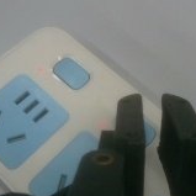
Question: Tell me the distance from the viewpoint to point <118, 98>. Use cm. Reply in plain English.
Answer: Roughly 13.0 centimetres.

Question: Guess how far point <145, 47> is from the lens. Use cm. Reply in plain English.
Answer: I'd estimate 17.7 centimetres.

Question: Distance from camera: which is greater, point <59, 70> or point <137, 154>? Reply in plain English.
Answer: Probably point <59, 70>.

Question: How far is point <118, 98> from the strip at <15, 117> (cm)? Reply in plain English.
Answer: Roughly 4.8 centimetres.

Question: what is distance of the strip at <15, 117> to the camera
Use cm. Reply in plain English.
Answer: Approximately 12.6 centimetres.

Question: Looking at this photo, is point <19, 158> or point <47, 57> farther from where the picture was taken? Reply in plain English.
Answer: Point <47, 57> is more distant.

